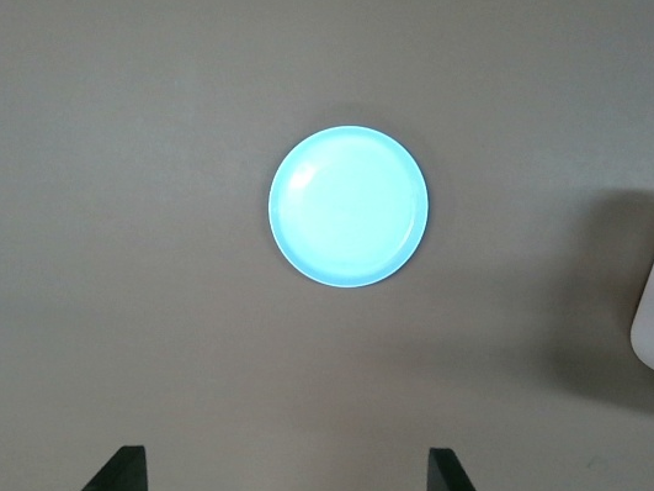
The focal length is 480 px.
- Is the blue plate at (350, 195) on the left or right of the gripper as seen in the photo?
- Right
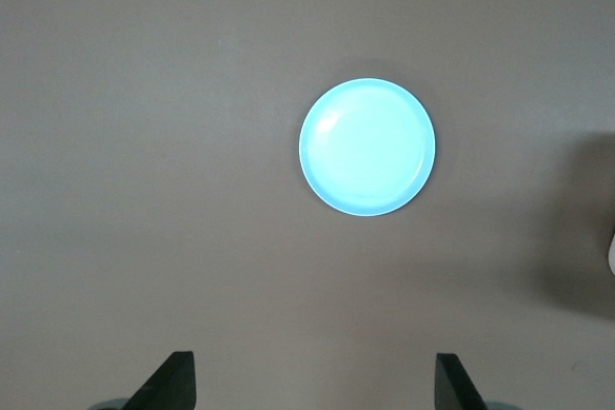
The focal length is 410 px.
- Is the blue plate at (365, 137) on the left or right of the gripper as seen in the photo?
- Right
